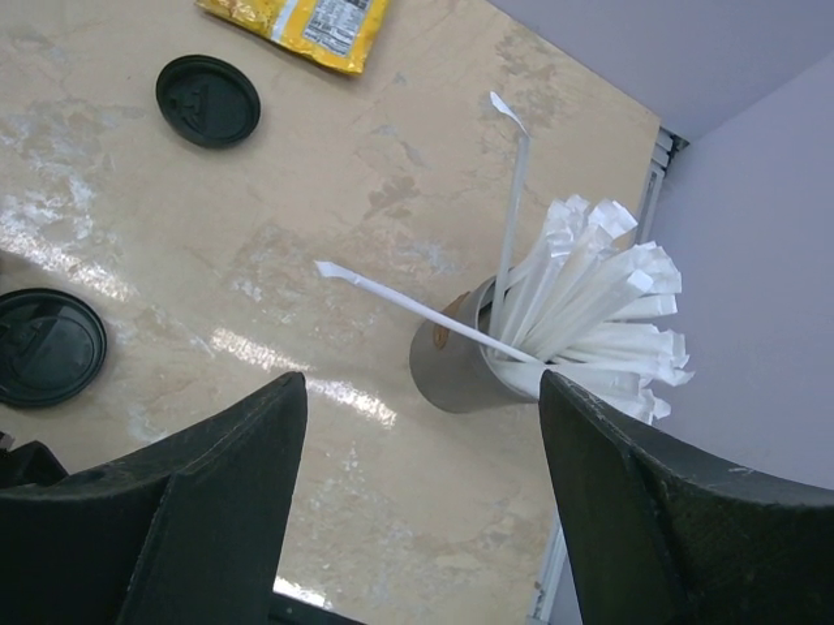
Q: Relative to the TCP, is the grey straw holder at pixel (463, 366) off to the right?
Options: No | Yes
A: Yes
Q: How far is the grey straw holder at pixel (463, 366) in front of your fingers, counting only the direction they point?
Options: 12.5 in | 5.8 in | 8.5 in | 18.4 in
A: 5.8 in
